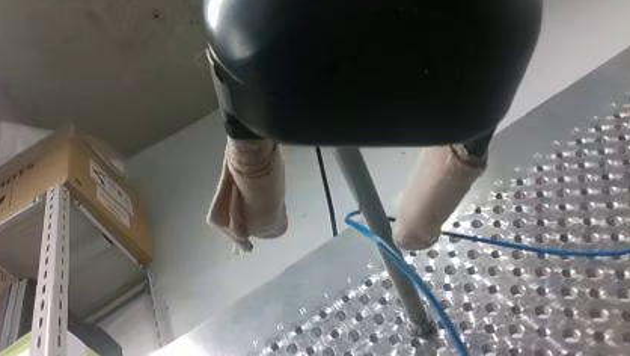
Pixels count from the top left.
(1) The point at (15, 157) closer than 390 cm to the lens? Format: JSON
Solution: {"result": true}
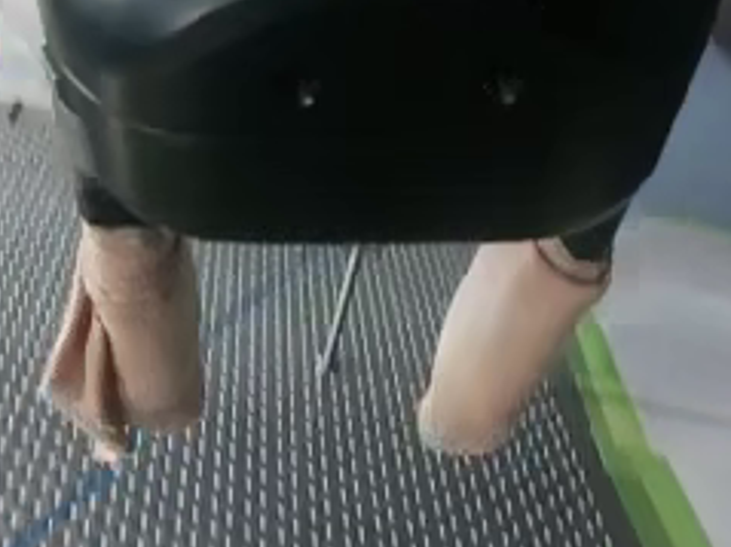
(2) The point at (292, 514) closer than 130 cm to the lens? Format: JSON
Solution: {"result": true}
